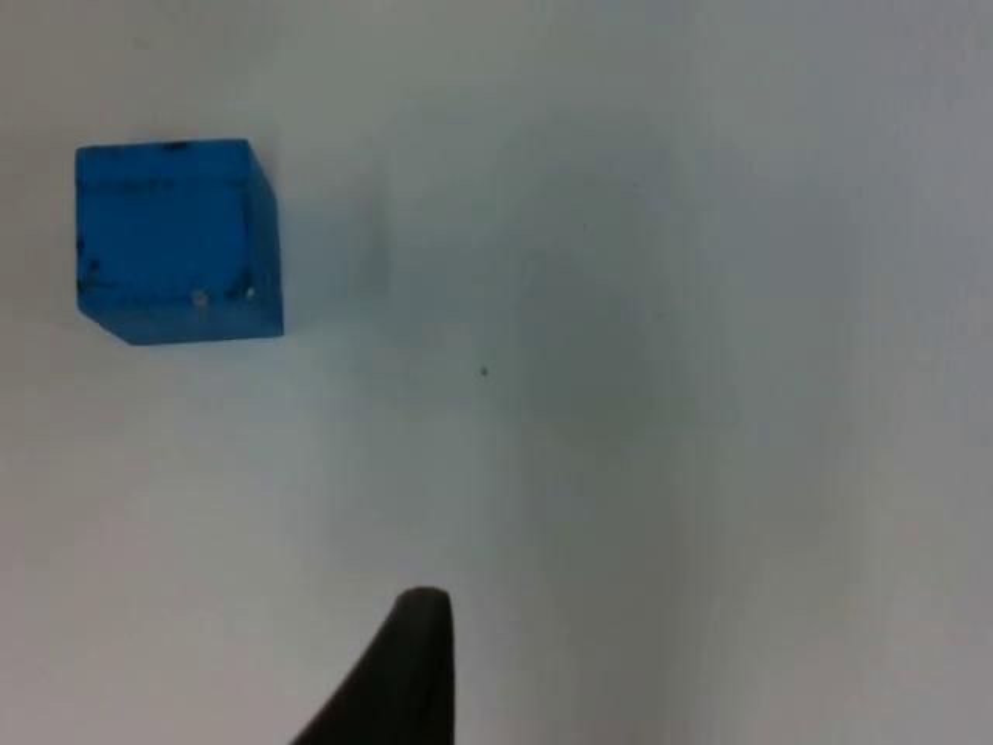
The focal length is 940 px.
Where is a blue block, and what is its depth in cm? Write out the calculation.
Position in the image: (177, 224)
Opposite edges: (76, 248), (278, 237)
Apparent span = √((278 - 76)² + (248 - 237)²) = 202 px
Physical span ≈ 6.3 cm
Depth = focal length · physical span / apparent span = 940 · 6.3 / 202 = 29.3 cm
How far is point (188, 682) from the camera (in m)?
0.304
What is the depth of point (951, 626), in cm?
31.9
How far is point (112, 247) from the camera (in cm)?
27.6
